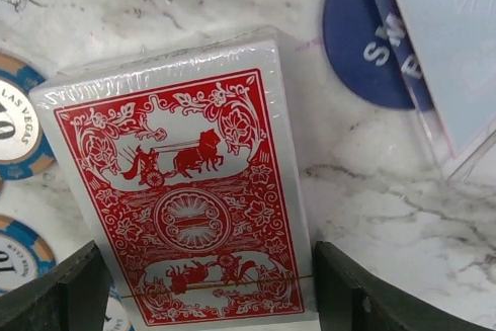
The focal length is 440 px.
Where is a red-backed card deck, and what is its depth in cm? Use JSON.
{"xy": [189, 187], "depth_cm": 11.9}
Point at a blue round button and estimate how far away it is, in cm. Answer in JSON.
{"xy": [360, 46], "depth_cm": 11.5}
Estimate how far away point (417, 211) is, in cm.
14.1
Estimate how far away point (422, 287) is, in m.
0.157
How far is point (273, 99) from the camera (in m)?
0.106
